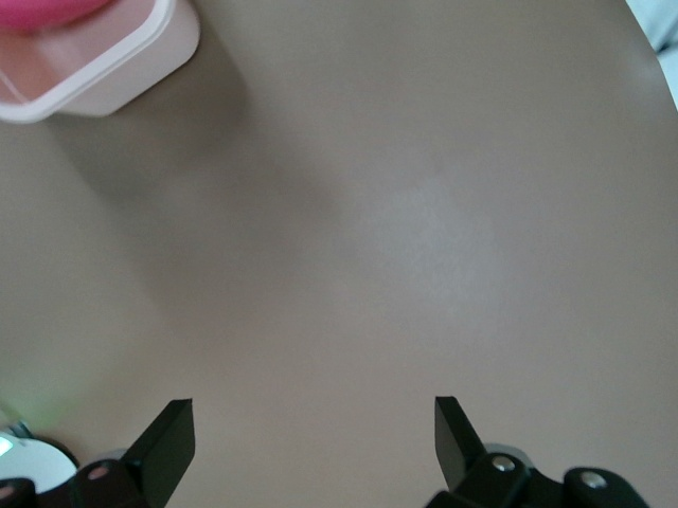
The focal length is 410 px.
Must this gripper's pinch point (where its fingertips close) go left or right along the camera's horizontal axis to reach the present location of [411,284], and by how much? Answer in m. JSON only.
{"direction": "right", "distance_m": 0.103}

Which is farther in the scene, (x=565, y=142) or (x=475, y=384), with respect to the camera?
(x=475, y=384)

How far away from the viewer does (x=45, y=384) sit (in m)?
0.596

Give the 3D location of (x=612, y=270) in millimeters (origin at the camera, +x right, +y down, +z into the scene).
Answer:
(351, 19, 526)

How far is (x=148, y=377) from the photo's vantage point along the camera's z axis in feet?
1.920

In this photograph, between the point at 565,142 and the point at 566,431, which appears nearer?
the point at 565,142

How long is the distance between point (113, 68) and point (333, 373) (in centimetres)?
43.7

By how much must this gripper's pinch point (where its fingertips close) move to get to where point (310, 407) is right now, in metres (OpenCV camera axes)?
(-0.033, 0.156, 0.416)

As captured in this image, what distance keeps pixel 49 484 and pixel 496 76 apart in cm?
79.6

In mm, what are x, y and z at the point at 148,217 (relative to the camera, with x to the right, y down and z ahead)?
(-258, -51, 546)

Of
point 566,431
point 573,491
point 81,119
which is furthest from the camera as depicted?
point 566,431

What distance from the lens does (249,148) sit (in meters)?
0.525

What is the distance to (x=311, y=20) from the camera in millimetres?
496

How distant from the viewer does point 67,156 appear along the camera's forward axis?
537 mm

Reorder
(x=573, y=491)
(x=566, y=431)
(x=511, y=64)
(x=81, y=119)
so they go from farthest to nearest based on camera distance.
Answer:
(x=566, y=431) > (x=81, y=119) > (x=511, y=64) > (x=573, y=491)

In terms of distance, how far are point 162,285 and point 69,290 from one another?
0.135 metres

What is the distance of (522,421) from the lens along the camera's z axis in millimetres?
566

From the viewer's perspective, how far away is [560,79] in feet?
1.614

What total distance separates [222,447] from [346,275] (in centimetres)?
31.7

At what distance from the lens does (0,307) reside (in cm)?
57.8

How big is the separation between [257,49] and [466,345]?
468 millimetres

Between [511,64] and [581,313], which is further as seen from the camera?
[581,313]

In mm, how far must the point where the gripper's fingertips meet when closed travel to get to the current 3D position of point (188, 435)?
48

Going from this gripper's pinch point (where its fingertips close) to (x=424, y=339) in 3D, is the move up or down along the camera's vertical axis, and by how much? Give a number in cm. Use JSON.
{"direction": "down", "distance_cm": 5.3}

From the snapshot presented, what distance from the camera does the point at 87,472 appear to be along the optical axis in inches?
4.07

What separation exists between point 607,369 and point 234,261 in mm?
523

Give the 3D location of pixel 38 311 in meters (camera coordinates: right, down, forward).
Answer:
(-0.430, 0.080, 0.577)
